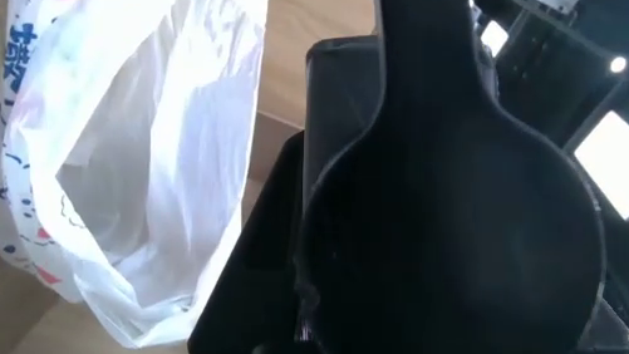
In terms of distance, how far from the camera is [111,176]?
0.415 meters

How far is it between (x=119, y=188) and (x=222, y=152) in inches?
4.19

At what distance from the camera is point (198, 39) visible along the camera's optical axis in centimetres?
39.3

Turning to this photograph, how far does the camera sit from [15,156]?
247 mm

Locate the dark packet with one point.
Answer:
[442, 230]

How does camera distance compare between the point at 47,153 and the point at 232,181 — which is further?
the point at 232,181

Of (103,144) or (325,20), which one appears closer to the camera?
(103,144)

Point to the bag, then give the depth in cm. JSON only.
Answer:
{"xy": [127, 128], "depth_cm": 40.9}

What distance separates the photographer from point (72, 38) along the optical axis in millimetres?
242

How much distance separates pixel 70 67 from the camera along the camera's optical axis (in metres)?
0.247

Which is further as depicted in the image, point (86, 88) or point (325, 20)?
point (325, 20)

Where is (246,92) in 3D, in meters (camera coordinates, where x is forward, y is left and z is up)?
(0.446, 0.072, 0.092)

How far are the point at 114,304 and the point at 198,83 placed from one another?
21.4 cm

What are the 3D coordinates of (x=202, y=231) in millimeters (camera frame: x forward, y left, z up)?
(410, 108, -53)

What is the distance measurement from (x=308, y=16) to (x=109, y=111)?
39.4 cm

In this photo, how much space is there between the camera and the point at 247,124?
0.441m

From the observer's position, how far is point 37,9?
23.5 cm

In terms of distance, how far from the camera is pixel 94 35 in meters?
0.246

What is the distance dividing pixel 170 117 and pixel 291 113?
0.360 meters
